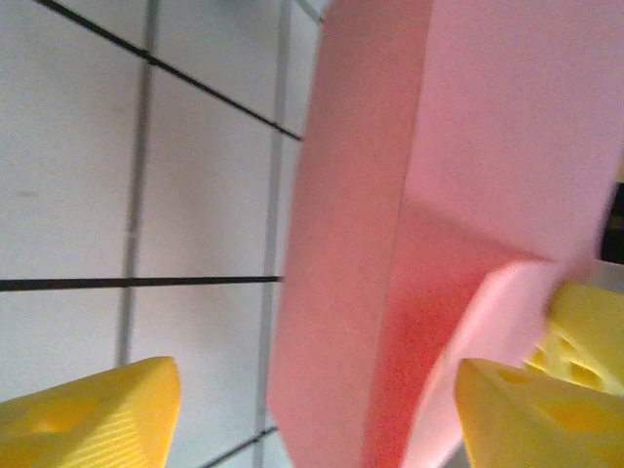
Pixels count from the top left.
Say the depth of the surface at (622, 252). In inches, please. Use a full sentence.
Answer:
The surface at (622, 252) is at a depth of 7.5 in.
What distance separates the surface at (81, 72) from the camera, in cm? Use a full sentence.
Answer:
The distance from the camera to the surface at (81, 72) is 14.6 cm.
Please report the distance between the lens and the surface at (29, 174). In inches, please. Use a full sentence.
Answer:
The range from the camera to the surface at (29, 174) is 5.2 in.
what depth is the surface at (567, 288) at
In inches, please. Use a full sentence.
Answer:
The surface at (567, 288) has a depth from the camera of 5.1 in.
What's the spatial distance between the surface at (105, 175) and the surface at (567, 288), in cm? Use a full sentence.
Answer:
Going straight from the surface at (105, 175) to the surface at (567, 288) covers 17.7 cm.
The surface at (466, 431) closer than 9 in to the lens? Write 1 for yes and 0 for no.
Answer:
1
